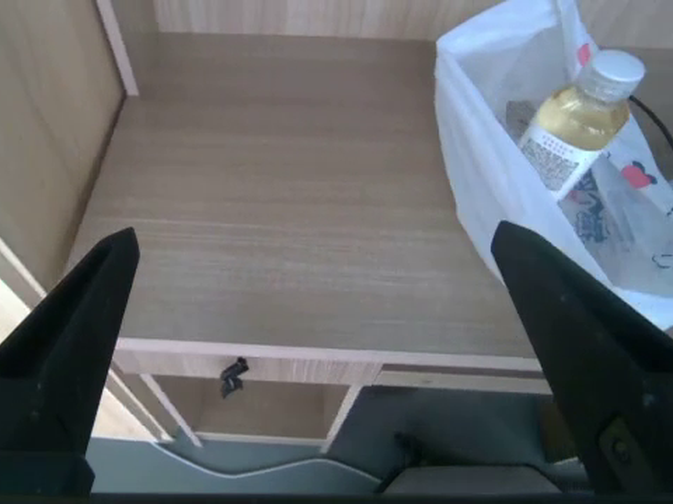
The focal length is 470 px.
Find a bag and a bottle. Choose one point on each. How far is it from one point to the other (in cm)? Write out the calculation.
Bag: pixel (515, 53), depth ≈ 49.0 cm
Bottle: pixel (581, 119), depth ≈ 35.7 cm
Gap in the image plane ≈ 11.2 cm
Depth gap = 49.0 - 35.7 = 13.3 cm
Straight-line distance = √(gap in the image plane² + depth gap²) = √(11.2² + 13.3²) = 17.4 cm
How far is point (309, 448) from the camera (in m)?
0.996
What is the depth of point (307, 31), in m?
0.639
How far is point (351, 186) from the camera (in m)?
0.498
